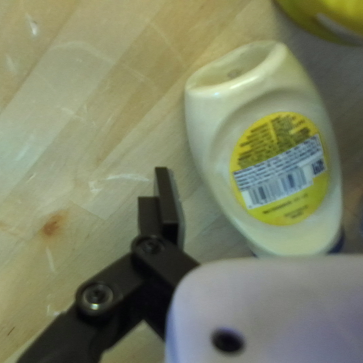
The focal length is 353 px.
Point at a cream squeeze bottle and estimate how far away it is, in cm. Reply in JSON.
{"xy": [216, 128], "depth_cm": 14.8}
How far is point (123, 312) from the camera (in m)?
0.098
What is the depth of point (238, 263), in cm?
7.9
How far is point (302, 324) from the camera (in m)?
0.066
